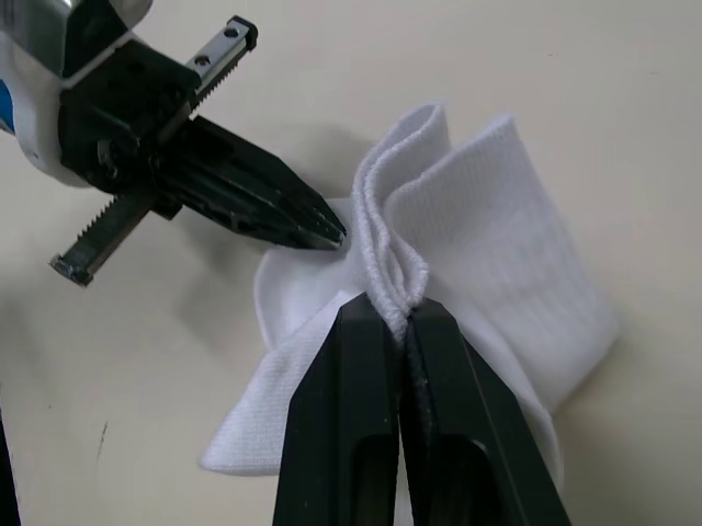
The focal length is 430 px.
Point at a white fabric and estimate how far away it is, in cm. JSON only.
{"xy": [459, 229], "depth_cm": 11.4}
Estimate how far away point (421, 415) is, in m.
0.06
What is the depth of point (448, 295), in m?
0.11
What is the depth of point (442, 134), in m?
0.10
